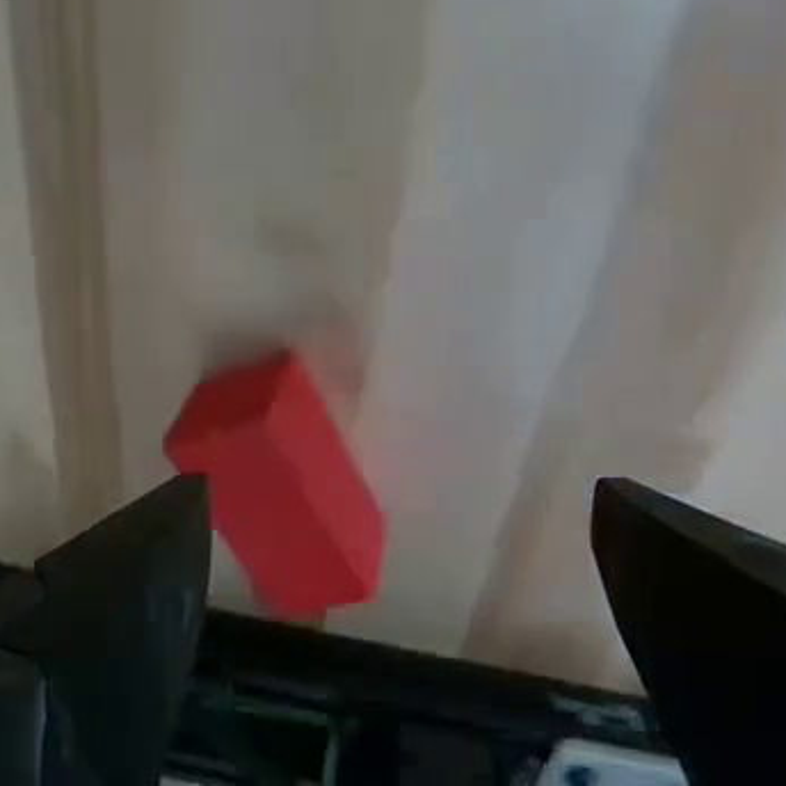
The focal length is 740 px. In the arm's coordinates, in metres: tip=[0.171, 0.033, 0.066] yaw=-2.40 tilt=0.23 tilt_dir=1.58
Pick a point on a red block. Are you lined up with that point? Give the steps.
Red block: pixel (252, 435)
Spot straight below the gripper: (432, 295)
Gap right in the picture ~ -0.036 m
Gap up in the picture ~ -0.024 m
Picture right, in the arm's axes = (cos(yaw), sin(yaw)) = (cos(-2.40), sin(-2.40)) = (-0.737, -0.675)
Picture up, in the arm's axes = (-sin(yaw), cos(yaw)) = (0.675, -0.737)
Move = gap right * picture right + gap up * picture up = -0.036 * (-0.737, -0.675) + (-0.024) * (0.675, -0.737) = (0.010, 0.042) m
Target = tip + move = (0.171, 0.033) + (0.010, 0.042) = (0.181, 0.075) m
Length of the move = sqrt(0.010**2 + 0.042**2) = 0.043 m
Lined up (within 0.02 m)? 0.043 >= 0.02, so no
